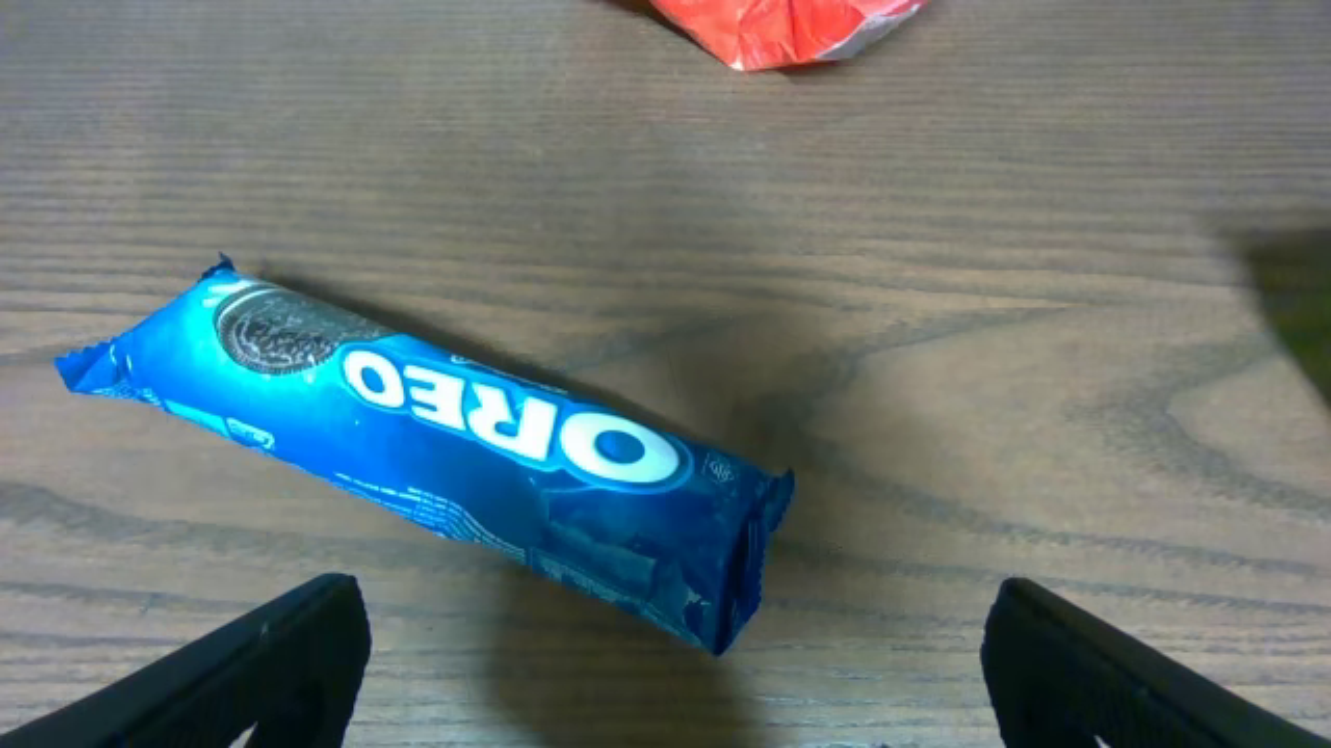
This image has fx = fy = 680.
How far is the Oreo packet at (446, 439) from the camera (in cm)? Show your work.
True size ≈ 16.9 cm
Edge pixels: (150, 318), (760, 567)
Apparent size = √((760 - 150)² + (567 - 318)²) = 659 px
Depth = focal length × true size / apparent size = 680 × 16.9 / 659 = 17.4 cm
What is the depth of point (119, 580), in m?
0.19
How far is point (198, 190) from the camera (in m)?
0.24
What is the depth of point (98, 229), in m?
0.23
